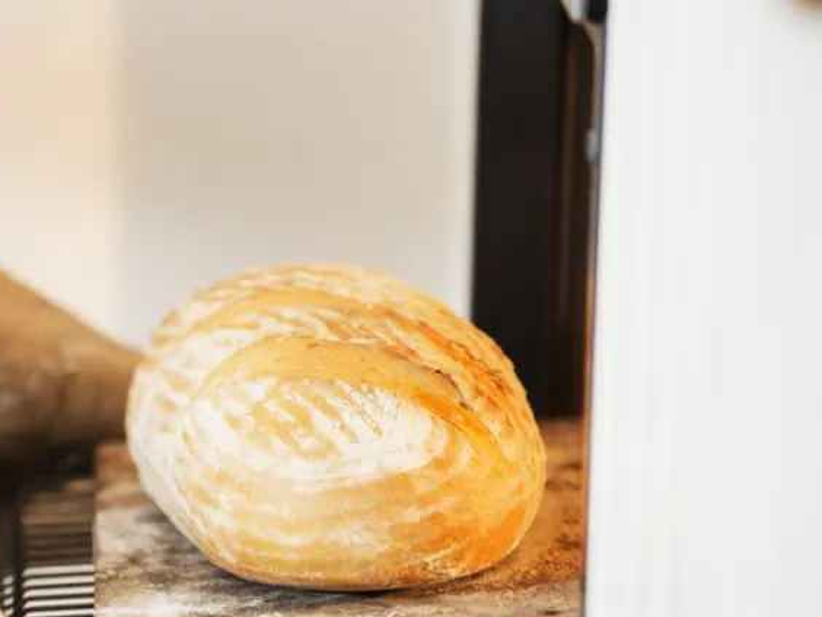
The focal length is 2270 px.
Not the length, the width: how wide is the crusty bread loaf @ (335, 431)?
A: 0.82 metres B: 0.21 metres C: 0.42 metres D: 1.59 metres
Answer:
B
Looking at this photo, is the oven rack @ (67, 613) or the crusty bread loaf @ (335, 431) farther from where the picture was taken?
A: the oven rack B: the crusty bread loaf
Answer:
A
